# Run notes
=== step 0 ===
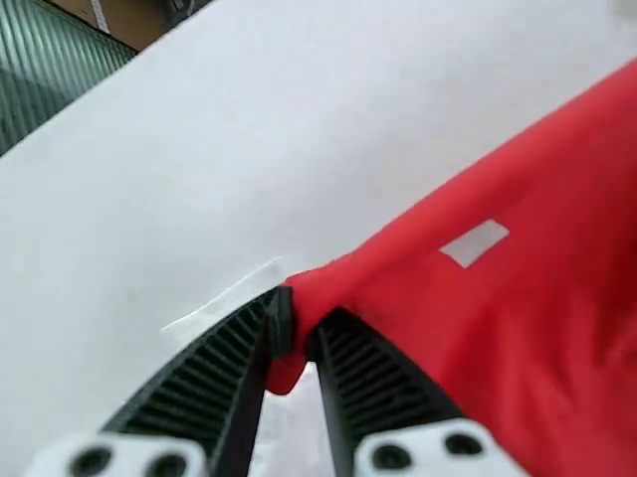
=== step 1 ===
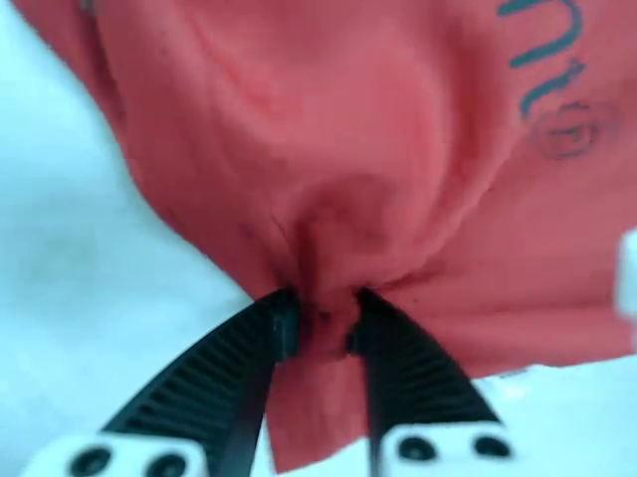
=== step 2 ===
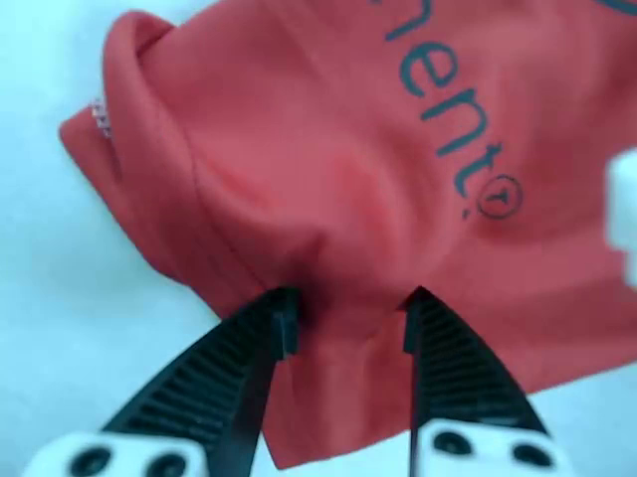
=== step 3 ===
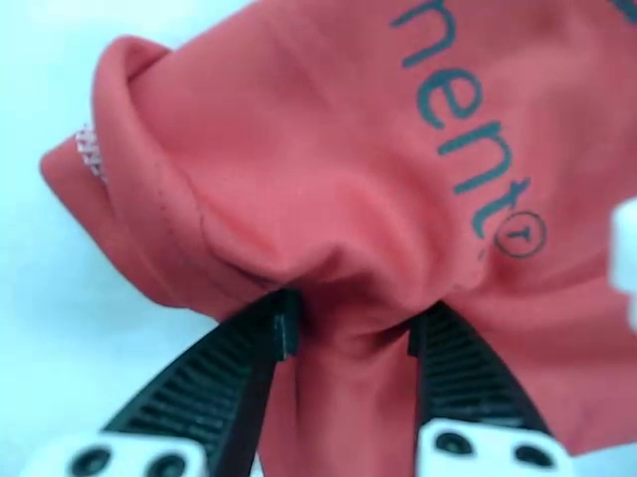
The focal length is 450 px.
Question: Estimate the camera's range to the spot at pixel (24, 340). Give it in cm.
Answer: 12.3cm.

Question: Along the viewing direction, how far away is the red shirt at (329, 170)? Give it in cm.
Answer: 9.6cm.

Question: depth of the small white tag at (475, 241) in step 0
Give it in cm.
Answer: 21.3cm.

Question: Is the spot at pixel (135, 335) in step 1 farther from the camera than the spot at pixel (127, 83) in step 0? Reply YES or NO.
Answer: NO.

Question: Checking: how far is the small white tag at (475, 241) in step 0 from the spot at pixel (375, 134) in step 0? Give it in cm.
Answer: 9.3cm.

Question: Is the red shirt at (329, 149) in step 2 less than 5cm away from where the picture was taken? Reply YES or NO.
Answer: NO.

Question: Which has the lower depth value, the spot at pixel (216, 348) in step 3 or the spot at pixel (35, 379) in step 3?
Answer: The spot at pixel (216, 348) in step 3.

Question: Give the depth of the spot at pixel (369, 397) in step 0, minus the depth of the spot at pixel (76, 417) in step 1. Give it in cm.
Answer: -4.3cm.

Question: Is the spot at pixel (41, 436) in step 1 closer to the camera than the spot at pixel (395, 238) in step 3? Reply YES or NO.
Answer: NO.

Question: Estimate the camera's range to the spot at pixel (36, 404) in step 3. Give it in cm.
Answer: 13.1cm.

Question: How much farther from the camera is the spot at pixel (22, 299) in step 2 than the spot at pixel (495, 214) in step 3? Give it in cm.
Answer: 3.6cm.

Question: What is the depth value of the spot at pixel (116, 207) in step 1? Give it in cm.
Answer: 10.4cm.

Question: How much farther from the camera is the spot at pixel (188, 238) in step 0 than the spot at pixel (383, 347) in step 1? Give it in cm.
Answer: 20.2cm.

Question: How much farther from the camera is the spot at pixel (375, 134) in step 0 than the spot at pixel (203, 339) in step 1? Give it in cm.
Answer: 16.4cm.

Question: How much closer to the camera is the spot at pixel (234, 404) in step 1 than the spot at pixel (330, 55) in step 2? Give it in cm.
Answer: 2.1cm.

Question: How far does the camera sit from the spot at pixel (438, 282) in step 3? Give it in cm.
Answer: 10.4cm.

